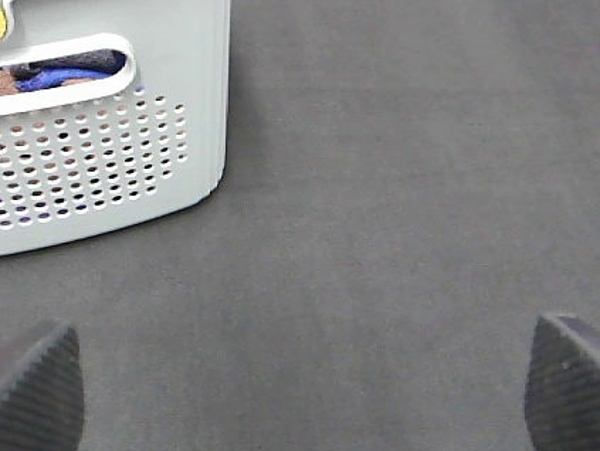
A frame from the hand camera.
### If you stretched a string from the grey perforated basket at (x=53, y=177) straight to pixel (x=163, y=177), how long would it be? Round it.
Approximately 6 cm.

### Compare the grey perforated basket at (x=53, y=177) with pixel (x=248, y=168): which one is closer to the camera?
The grey perforated basket at (x=53, y=177).

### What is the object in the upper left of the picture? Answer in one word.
Basket

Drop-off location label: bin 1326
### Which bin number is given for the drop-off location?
Bin 1326

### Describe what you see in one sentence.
A light grey plastic basket with round holes and some colourful items inside sits on a dark grey surface, with the tips of my ridged gripper fingers showing at the bottom corners.

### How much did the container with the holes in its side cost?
I can't tell its price from the picture.

